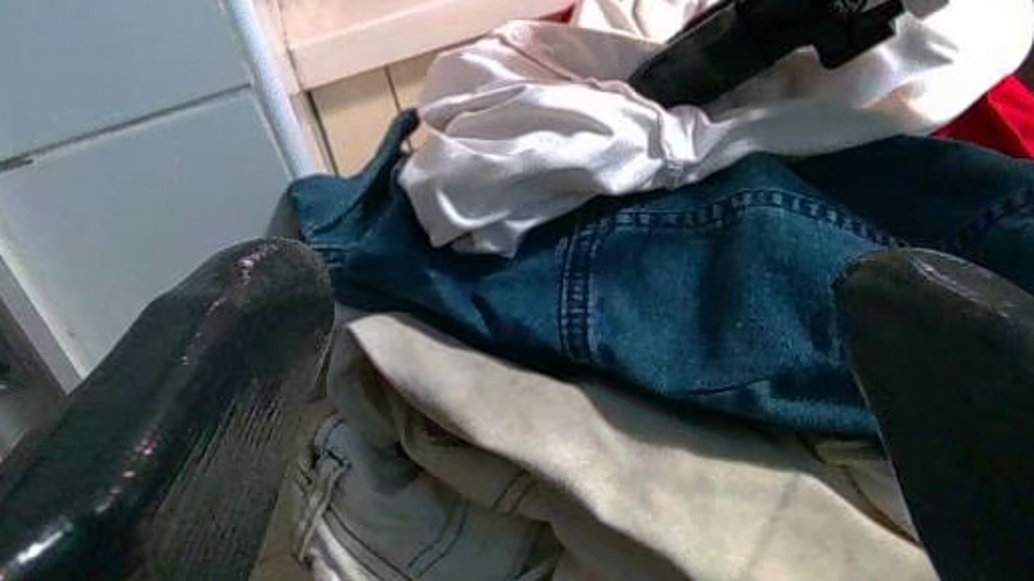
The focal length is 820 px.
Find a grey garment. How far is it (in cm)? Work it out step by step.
Pixel: (463, 479)
Edges: (295, 500), (870, 500)
Size in the image = 870 - 295 = 575 px
Real size ≈ 20.7 cm
Depth = focal length * real size / size in the image = 820 * 20.7 / 575 = 29.5 cm
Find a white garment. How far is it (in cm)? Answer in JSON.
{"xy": [536, 123], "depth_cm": 30.2}
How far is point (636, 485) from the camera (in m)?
0.251
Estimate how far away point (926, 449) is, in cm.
8.3
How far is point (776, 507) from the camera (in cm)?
25.0
